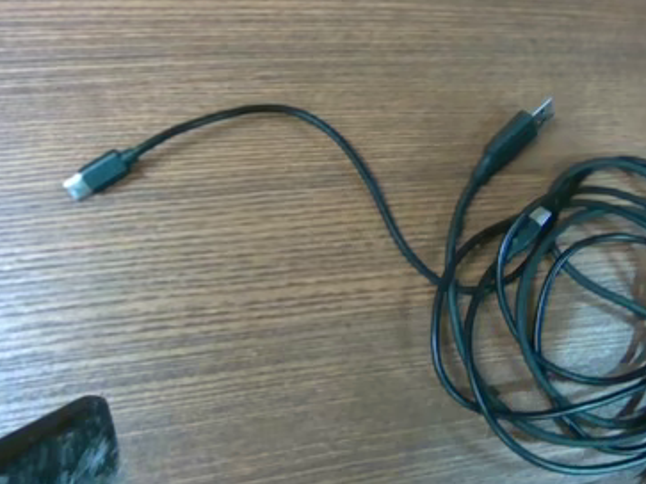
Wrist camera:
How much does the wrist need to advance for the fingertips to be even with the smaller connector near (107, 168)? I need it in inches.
around 5.2in
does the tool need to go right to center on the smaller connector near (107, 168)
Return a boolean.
false
